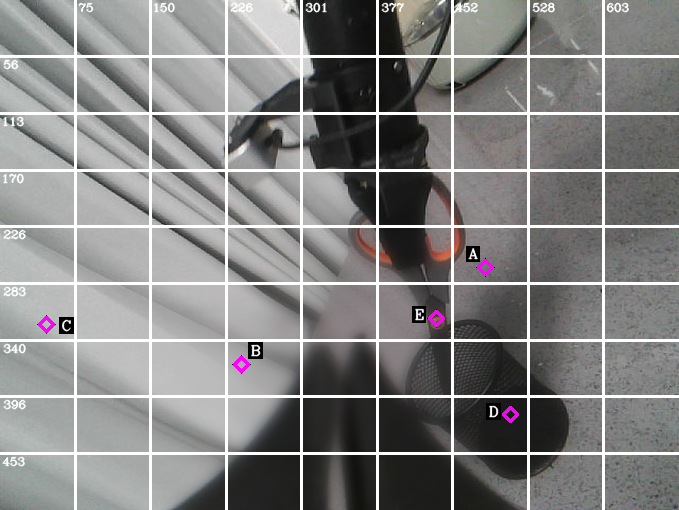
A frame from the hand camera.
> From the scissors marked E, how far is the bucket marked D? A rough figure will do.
85 millimetres
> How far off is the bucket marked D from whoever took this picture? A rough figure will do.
375 millimetres
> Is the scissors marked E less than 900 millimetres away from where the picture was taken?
Yes
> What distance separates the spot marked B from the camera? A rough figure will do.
718 millimetres
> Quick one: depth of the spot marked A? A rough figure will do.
602 millimetres
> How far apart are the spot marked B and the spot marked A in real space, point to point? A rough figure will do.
353 millimetres
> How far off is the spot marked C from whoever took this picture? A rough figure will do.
591 millimetres
